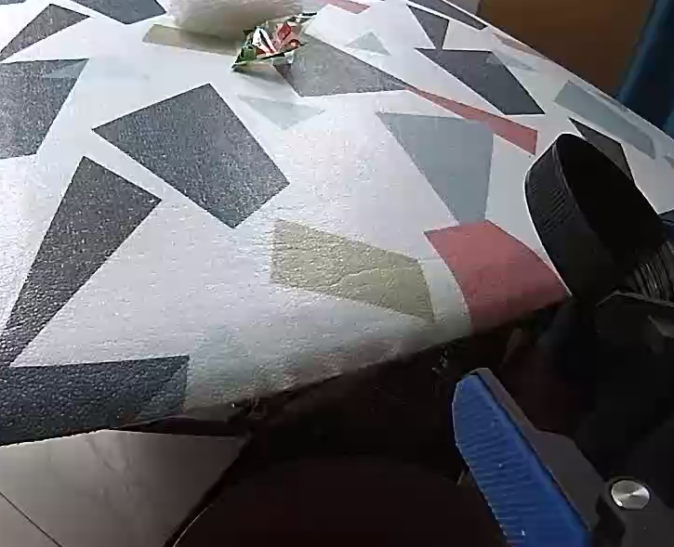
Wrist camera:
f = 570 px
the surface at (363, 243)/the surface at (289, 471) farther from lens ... The surface at (289, 471).
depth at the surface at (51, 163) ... 0.302 m.
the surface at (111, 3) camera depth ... 0.510 m.
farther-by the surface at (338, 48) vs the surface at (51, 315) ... 0.295 m.
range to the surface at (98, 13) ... 0.482 m.
